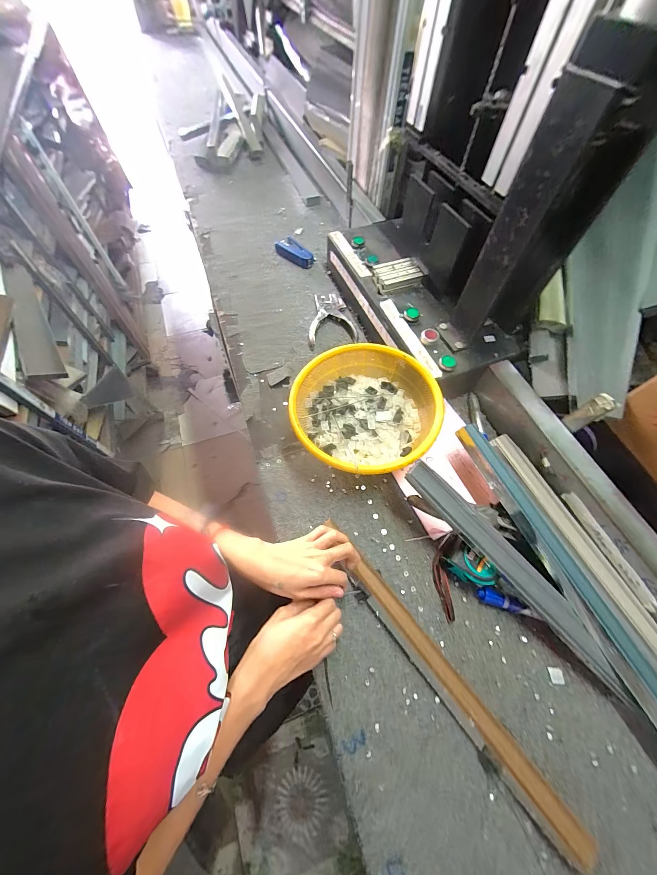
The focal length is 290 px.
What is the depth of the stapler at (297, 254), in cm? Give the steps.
Opposite edges: (276, 242), (312, 267)
Real size ≈ 10.9 cm
Size in the image = √((312 - 276)² + (267 - 242)²) = 44 px
Depth = focal length × real size / size in the image = 290 × 10.9 / 44 = 71.8 cm
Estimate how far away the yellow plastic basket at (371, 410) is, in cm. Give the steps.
Opposite edges: (288, 409), (444, 409)
Real size ≈ 25.8 cm
Size in the image = 444 - 288 = 156 px
Depth = focal length × real size / size in the image = 290 × 25.8 / 156 = 48.0 cm
